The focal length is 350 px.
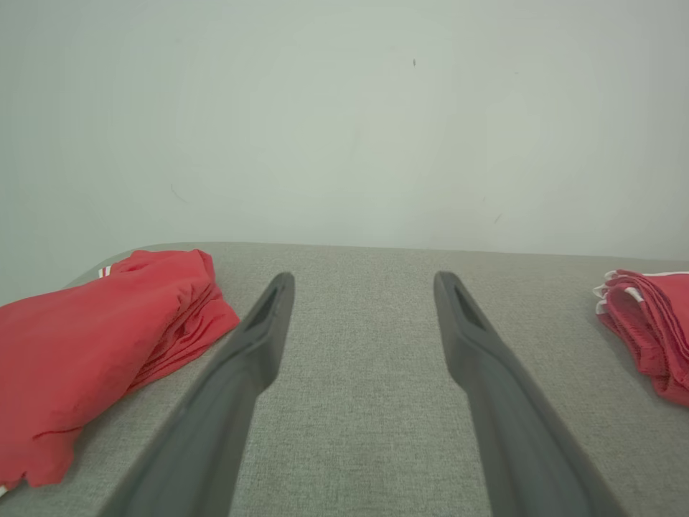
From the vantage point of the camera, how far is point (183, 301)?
0.261 meters

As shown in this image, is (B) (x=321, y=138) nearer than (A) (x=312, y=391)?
No

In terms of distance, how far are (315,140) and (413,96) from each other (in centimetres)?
17.1

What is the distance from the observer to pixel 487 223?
2.030 ft

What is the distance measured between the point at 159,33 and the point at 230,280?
412 mm

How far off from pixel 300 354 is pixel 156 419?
10.3 centimetres

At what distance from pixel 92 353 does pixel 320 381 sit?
0.468 feet

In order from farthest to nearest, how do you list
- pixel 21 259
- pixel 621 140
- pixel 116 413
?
pixel 21 259
pixel 621 140
pixel 116 413

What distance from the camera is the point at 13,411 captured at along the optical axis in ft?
0.606

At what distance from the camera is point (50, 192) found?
610mm

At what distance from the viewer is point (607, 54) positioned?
0.499m

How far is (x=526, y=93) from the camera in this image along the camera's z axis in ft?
1.730

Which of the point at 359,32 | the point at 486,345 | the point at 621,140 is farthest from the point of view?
the point at 621,140

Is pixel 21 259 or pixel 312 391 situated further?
pixel 21 259

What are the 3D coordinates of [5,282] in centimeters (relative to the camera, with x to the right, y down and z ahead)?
(-67.5, 4.8, 68.7)

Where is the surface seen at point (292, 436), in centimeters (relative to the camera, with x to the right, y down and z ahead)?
(-3.2, 10.9, 21.6)

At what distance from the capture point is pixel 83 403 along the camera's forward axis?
0.195 meters

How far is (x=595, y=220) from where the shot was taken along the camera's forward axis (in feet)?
2.004

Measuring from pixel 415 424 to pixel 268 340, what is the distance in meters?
0.175

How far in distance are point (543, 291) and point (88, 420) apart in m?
0.398

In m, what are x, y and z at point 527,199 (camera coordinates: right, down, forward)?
(0.323, -0.103, 0.599)

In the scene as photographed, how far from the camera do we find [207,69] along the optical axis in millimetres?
526

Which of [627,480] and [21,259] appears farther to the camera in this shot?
[21,259]
